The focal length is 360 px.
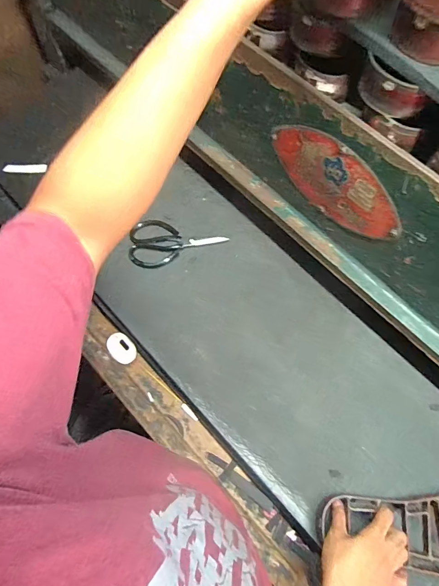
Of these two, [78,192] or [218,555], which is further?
[218,555]

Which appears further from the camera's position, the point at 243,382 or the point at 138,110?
the point at 243,382

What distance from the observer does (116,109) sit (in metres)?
0.30

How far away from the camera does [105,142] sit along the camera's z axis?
30.5cm

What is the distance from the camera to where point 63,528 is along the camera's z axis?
0.22 meters

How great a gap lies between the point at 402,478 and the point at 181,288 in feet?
1.61

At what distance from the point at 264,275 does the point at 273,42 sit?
360 millimetres

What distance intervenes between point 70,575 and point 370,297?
1.741 feet

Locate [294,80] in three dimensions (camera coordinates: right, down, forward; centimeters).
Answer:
(9.7, -27.1, 46.9)

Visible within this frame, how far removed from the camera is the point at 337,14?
1.321 ft

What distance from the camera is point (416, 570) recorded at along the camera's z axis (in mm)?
471

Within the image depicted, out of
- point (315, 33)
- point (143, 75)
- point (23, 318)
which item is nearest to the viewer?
point (23, 318)

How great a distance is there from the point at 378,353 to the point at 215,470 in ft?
1.15

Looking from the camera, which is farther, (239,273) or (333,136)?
(239,273)

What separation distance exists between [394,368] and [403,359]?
0.086 ft

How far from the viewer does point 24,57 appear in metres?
1.05

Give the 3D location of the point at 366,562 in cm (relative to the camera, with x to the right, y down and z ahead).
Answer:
(18.7, 34.3, 43.0)

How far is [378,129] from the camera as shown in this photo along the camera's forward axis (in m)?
0.42

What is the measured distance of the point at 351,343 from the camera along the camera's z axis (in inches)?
24.96

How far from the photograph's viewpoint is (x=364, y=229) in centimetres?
52.8

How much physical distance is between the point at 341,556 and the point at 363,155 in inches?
19.90

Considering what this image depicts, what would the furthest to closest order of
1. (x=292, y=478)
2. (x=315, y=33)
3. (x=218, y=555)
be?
(x=292, y=478) > (x=315, y=33) > (x=218, y=555)

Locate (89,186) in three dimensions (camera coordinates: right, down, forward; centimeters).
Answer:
(-10.5, -8.7, 30.8)
